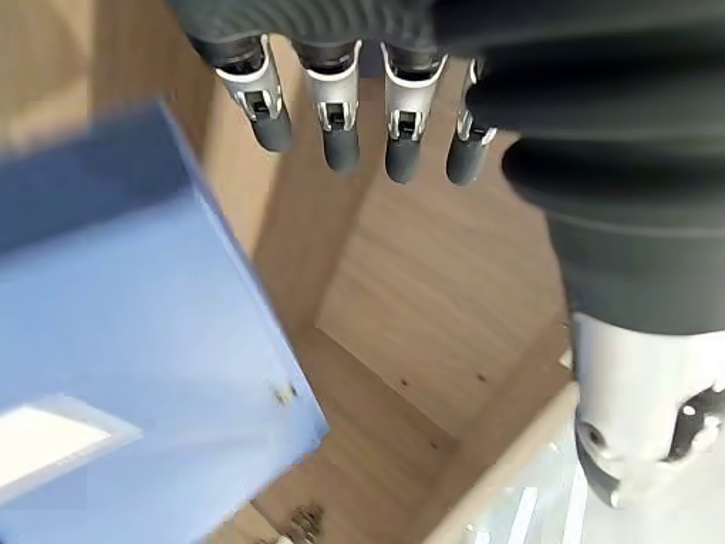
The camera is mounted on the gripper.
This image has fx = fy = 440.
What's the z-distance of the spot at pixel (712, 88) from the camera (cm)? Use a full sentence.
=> From where the picture was taken, the spot at pixel (712, 88) is about 4.5 centimeters away.
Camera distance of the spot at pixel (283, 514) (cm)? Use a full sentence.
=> The depth of the spot at pixel (283, 514) is 58.2 centimeters.
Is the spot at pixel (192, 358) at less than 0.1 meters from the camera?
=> no
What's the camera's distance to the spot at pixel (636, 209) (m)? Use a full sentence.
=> The distance from the camera to the spot at pixel (636, 209) is 0.062 meters.
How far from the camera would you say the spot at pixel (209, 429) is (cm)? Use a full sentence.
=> Looking through the camera, the spot at pixel (209, 429) is about 24.7 centimeters away.
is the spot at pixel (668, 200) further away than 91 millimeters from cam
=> no
